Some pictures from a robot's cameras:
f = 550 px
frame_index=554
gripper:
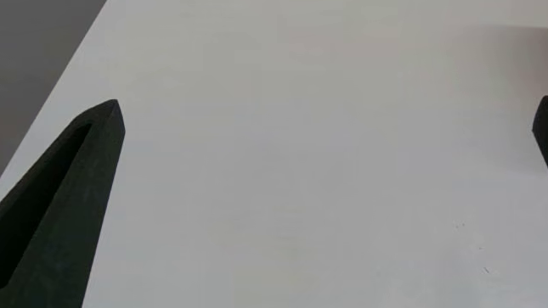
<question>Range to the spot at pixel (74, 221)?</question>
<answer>The spot at pixel (74, 221) is at a depth of 8.8 cm.</answer>
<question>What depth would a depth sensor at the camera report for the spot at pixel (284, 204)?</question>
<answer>In this image, the depth of the spot at pixel (284, 204) is roughly 36.6 cm.</answer>
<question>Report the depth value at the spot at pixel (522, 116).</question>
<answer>From the viewpoint of this photo, the spot at pixel (522, 116) is 43.6 cm away.</answer>
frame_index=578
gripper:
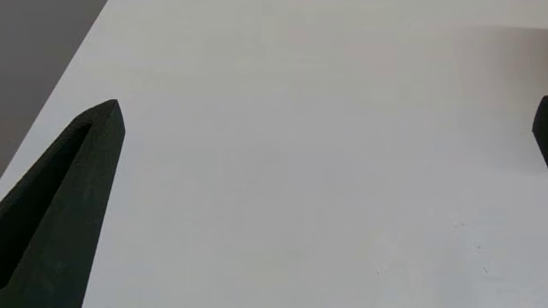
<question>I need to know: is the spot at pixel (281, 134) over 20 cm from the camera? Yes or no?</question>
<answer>Yes.</answer>
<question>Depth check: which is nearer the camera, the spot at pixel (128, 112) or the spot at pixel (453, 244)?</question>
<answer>Of the spot at pixel (128, 112) and the spot at pixel (453, 244), the lower depth value goes to the spot at pixel (453, 244).</answer>
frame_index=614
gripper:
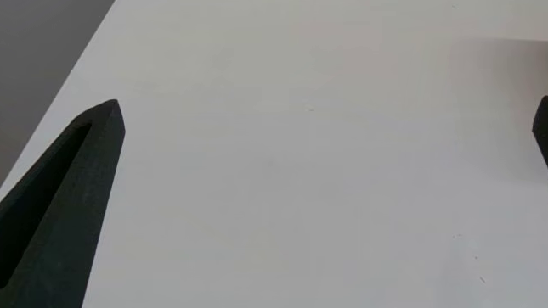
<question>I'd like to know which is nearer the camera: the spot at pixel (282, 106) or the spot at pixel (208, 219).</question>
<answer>Between the spot at pixel (282, 106) and the spot at pixel (208, 219), the lens is nearest to the spot at pixel (208, 219).</answer>
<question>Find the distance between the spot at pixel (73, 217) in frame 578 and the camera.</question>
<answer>Relative to the camera, the spot at pixel (73, 217) in frame 578 sits at a depth of 8.7 cm.</answer>
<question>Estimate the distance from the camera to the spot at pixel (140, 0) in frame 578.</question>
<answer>Measured from the camera, the spot at pixel (140, 0) in frame 578 is 55.7 cm away.</answer>
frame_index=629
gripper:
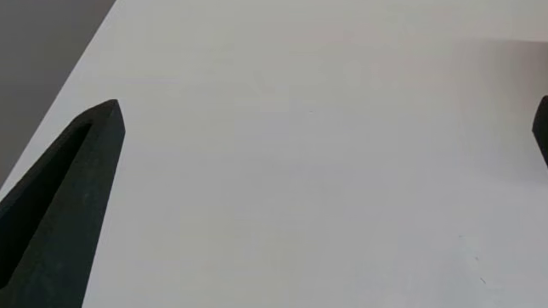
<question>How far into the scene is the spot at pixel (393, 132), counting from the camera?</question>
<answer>The z-distance from the camera to the spot at pixel (393, 132) is 43.4 cm.</answer>
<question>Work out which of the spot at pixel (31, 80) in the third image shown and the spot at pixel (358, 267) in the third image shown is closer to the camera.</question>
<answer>Of the two, the spot at pixel (31, 80) in the third image shown and the spot at pixel (358, 267) in the third image shown, the one nearest the camera is the spot at pixel (358, 267) in the third image shown.</answer>
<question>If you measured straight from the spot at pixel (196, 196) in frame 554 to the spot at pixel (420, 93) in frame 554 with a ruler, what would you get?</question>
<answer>The real-world distance between the spot at pixel (196, 196) in frame 554 and the spot at pixel (420, 93) in frame 554 is approximately 21.0 cm.</answer>
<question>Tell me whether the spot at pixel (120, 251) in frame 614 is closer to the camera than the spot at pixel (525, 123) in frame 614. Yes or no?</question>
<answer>Yes.</answer>
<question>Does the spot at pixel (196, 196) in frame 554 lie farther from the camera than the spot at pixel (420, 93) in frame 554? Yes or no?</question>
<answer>No.</answer>
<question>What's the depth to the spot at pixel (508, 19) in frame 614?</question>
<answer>The spot at pixel (508, 19) in frame 614 has a depth from the camera of 57.4 cm.</answer>
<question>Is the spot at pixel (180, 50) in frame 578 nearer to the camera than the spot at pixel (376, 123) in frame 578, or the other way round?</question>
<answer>In the depth comparison of the spot at pixel (376, 123) in frame 578 and the spot at pixel (180, 50) in frame 578, the closer one is the spot at pixel (376, 123) in frame 578.</answer>
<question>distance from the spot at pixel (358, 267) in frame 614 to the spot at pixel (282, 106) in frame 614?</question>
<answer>The spot at pixel (282, 106) in frame 614 lies at a distance from the spot at pixel (358, 267) in frame 614 of about 16.7 cm.</answer>
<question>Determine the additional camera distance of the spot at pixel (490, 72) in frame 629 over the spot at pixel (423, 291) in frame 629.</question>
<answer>Relative to the spot at pixel (423, 291) in frame 629, the spot at pixel (490, 72) in frame 629 is further back by 17.4 cm.</answer>
